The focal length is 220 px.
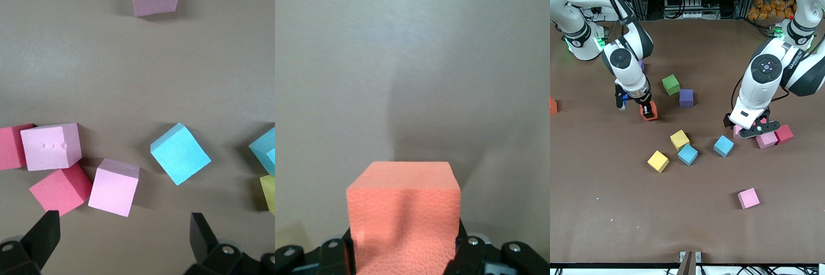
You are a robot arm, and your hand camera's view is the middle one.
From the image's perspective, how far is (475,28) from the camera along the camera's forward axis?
177 mm

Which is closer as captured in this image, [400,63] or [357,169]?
[400,63]

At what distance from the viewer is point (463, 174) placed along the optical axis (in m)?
0.20

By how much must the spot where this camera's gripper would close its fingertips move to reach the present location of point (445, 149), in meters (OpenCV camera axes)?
(0.032, -0.050, 0.036)

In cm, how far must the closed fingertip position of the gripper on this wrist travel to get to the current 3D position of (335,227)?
10.4

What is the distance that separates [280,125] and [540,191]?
9.79 inches

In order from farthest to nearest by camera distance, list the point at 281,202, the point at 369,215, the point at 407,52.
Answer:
the point at 281,202
the point at 407,52
the point at 369,215

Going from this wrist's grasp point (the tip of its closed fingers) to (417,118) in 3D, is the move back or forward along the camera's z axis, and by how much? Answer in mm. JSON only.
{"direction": "forward", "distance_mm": 33}

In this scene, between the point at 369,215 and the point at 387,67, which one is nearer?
the point at 369,215

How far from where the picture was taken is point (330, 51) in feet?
0.63

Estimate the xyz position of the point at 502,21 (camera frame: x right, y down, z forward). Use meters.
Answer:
(0.072, -0.093, 0.174)

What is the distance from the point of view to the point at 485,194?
204 millimetres

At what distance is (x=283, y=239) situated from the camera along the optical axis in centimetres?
23.6

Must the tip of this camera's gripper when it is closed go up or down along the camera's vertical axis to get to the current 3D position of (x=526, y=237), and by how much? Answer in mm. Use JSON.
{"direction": "down", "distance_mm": 37}

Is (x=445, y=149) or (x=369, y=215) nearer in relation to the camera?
(x=369, y=215)

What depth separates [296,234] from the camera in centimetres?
23.4

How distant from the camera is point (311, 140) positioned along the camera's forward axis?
0.21m

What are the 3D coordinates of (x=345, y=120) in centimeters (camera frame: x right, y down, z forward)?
(-6.1, -1.6, 20.4)

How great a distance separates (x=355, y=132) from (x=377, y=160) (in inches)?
1.26

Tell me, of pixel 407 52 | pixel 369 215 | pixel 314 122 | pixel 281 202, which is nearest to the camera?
pixel 369 215

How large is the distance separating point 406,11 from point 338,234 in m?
0.22

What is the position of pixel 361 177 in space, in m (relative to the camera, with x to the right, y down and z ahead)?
(-0.030, 0.024, 0.134)

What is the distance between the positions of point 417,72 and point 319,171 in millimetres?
132

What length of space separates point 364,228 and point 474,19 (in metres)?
0.17

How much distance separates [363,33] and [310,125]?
9.5 cm

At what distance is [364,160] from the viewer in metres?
0.21

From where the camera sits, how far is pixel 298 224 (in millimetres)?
231
